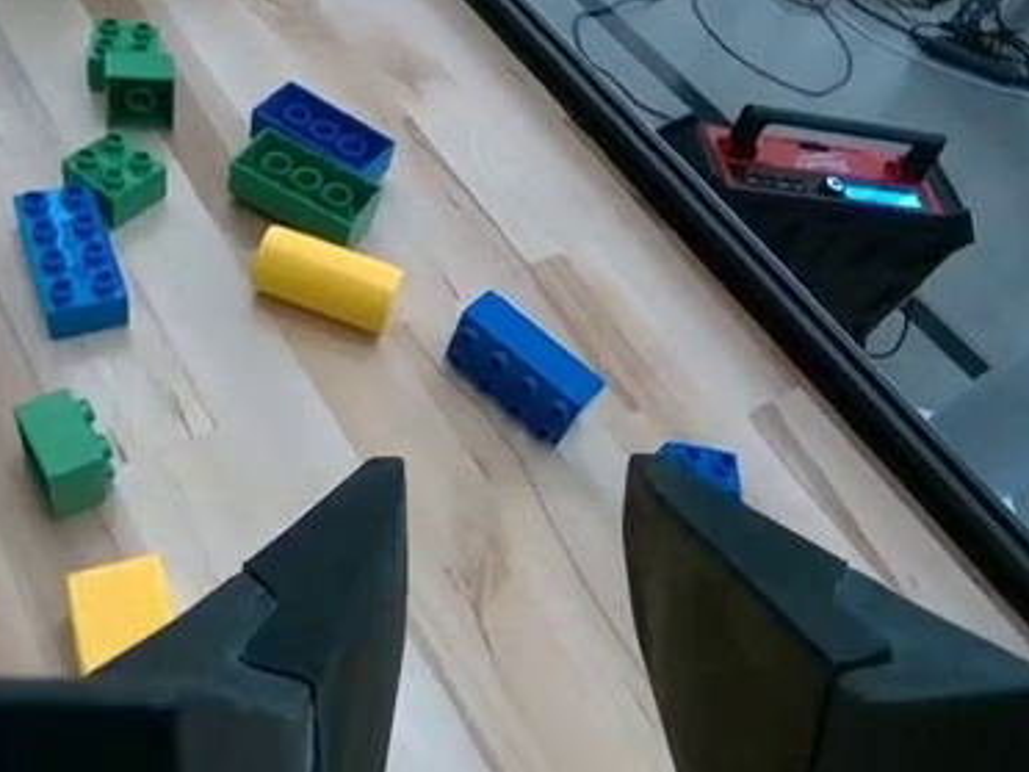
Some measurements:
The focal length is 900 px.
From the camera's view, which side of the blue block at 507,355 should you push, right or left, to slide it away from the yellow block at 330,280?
Left.

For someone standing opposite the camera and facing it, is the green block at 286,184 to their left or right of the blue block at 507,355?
Right.

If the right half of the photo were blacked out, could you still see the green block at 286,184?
Yes.

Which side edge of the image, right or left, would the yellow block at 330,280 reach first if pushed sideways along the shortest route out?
Left.

